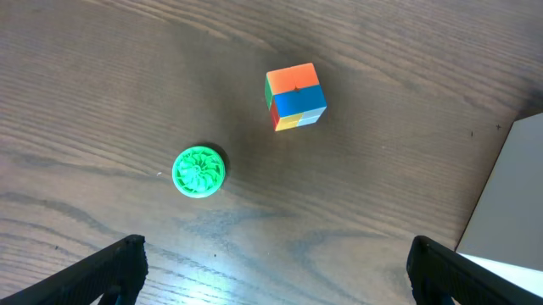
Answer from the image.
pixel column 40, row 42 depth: 31 centimetres.
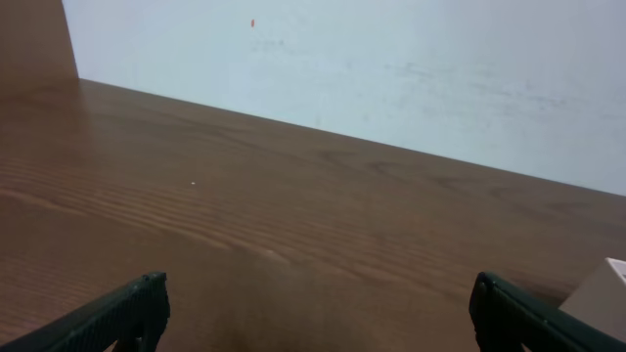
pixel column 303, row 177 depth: 46 centimetres.
